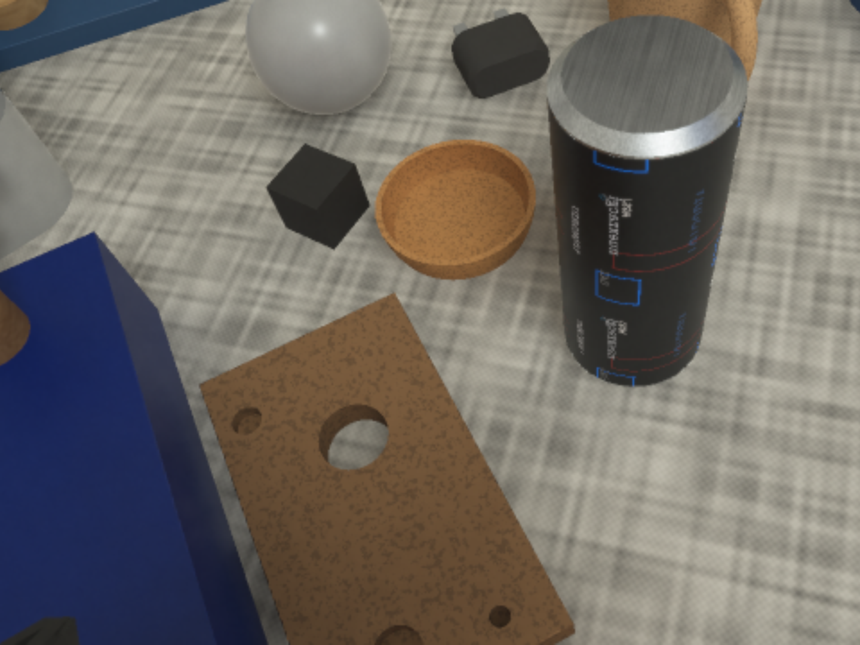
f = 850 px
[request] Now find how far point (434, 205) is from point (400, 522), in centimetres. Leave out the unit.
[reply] 15.0
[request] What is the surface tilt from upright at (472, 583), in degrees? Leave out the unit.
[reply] 90
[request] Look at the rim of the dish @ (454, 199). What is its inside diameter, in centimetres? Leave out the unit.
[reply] 6.4
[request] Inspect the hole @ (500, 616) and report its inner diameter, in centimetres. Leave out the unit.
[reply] 0.7
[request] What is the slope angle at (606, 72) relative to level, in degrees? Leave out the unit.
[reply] 0
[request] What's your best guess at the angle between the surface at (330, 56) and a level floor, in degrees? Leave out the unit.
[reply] 65
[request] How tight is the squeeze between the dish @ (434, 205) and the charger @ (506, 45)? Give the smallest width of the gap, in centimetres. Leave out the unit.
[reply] 3.8
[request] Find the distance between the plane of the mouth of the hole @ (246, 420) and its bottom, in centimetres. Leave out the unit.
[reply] 0.6
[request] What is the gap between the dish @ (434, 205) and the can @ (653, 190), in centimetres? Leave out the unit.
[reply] 3.2
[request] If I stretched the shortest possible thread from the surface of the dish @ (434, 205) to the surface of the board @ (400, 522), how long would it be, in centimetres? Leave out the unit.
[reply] 1.6
